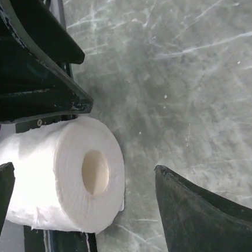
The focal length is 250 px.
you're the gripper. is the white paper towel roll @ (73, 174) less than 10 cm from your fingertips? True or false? True.
